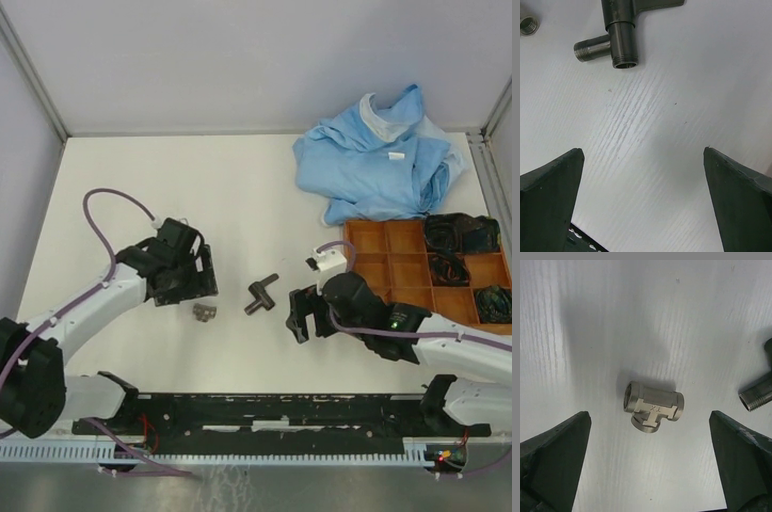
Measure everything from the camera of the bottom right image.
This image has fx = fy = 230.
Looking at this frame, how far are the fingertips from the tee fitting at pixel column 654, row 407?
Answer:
3.3 centimetres, roughly.
